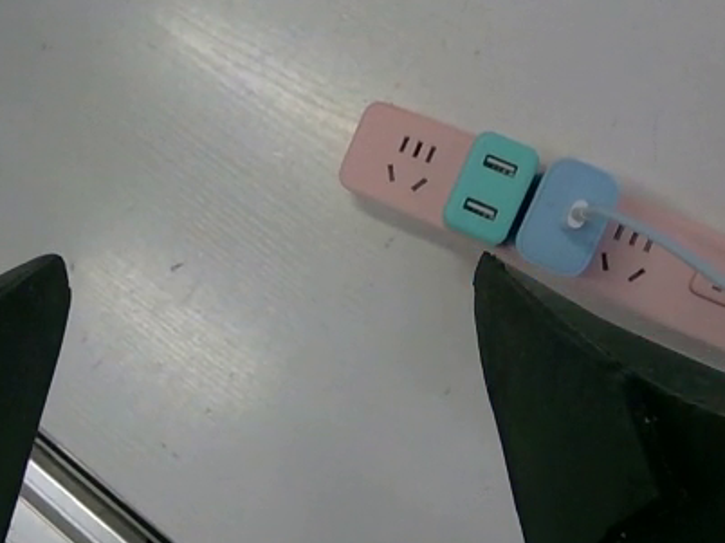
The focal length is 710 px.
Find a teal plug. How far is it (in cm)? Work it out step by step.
Location: (500, 172)
Opposite edges: (471, 235), (513, 141)
Apparent size = √((513 − 471)² + (235 − 141)²) = 103 px
Physical size ≈ 3.9 cm
Depth = focal length × physical size / apparent size = 710 × 3.9 / 103 = 26.9 cm
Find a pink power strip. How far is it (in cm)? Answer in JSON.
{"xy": [404, 163], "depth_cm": 32.2}
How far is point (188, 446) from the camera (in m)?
0.348
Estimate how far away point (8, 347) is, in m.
0.120
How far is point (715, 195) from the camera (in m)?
0.320
